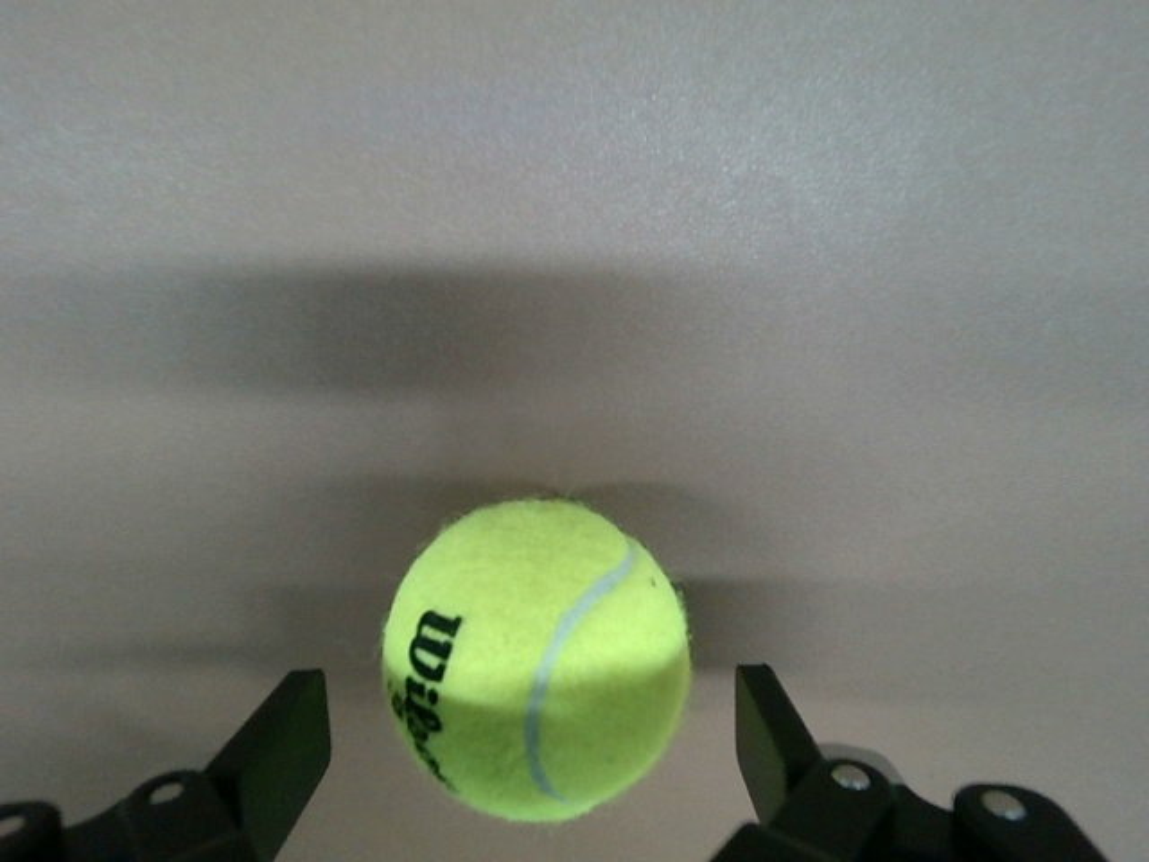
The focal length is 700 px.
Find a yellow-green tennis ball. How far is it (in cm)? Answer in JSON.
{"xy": [535, 645], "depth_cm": 12.7}
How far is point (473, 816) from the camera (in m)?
0.205
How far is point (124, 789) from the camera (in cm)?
20.5
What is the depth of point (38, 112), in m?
0.158
